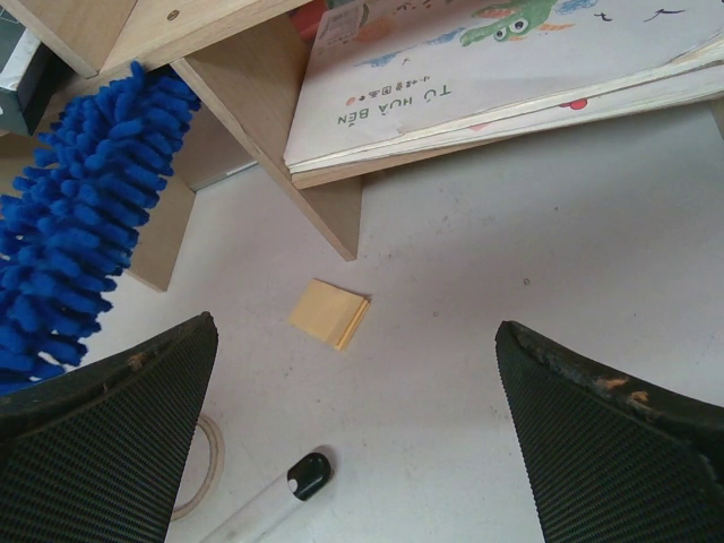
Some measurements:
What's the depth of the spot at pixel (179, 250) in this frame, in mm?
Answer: ~564 mm.
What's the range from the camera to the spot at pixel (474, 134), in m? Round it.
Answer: ~0.28 m.
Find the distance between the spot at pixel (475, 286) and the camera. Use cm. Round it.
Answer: ~38 cm.
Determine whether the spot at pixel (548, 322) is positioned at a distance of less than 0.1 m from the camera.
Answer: No.
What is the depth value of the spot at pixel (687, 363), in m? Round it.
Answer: ~0.29 m.
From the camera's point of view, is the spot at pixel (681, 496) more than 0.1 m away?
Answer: No.
